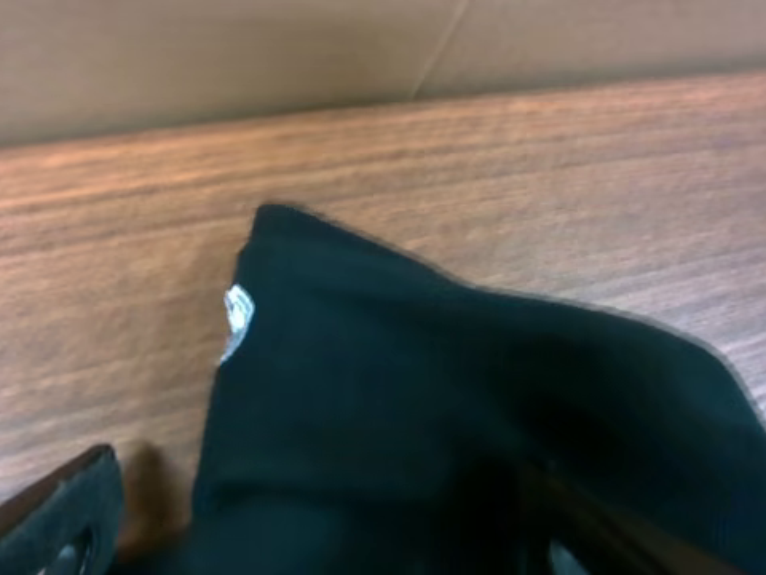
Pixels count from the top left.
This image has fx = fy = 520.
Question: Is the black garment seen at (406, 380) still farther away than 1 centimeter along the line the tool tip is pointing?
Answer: yes

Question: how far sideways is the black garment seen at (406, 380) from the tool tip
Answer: right: 0.019 meters

